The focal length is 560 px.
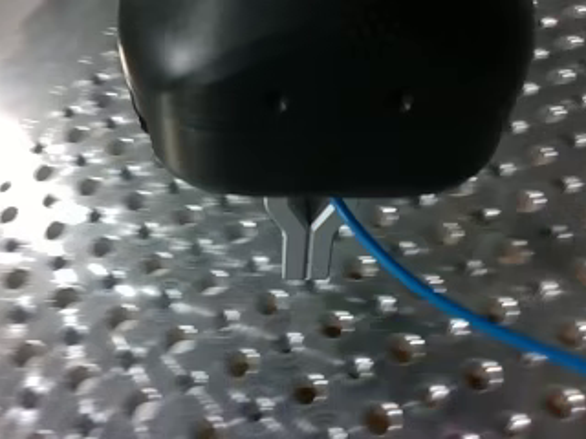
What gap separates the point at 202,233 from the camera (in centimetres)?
18.0

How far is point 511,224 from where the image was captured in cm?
17.4

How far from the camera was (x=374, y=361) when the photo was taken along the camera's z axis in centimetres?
15.1

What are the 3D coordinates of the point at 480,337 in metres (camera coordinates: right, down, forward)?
(0.051, 0.032, 0.153)

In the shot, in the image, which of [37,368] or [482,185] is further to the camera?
[482,185]

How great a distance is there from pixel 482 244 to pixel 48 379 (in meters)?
0.133

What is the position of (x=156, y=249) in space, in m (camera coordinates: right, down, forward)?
(-0.044, 0.010, 0.178)

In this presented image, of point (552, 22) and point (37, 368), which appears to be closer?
point (37, 368)

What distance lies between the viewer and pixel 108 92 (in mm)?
225

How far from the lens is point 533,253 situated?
0.549 ft

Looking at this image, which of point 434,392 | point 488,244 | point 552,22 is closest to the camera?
point 434,392

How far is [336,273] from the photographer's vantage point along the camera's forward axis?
0.552 feet

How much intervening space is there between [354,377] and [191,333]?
4.8cm

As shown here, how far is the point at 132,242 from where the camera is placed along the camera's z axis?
181 millimetres

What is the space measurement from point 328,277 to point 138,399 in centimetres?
6.5

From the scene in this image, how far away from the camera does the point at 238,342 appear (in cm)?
15.7

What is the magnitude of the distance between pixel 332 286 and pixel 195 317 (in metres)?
0.042

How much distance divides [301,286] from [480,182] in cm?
6.9

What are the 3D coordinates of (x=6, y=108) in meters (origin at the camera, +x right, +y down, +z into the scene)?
(-0.117, -0.045, 0.224)

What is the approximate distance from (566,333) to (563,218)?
0.038 meters

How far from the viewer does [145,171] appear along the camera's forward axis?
0.651 feet

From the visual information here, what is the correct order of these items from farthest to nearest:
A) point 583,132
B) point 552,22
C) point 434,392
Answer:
1. point 552,22
2. point 583,132
3. point 434,392

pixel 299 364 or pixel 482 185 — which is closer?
pixel 299 364
